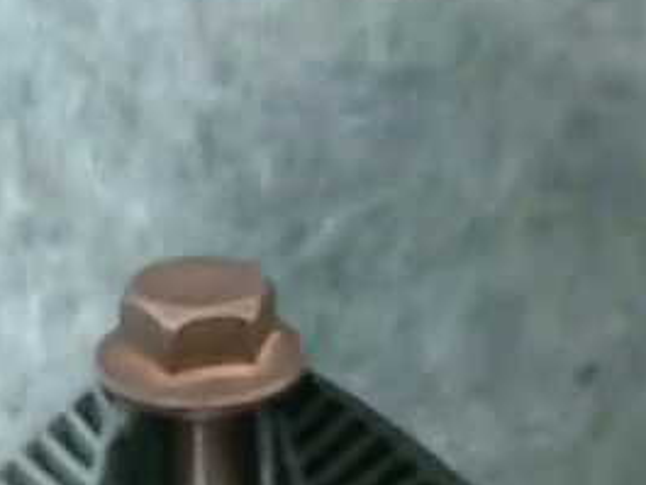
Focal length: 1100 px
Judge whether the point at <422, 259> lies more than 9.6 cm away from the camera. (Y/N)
Y
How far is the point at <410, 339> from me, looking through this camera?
Approx. 16.3 cm
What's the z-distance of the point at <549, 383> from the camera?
Approx. 16.5 cm
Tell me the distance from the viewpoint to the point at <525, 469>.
Approx. 16.5 cm
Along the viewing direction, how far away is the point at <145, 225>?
Approx. 16.1 cm
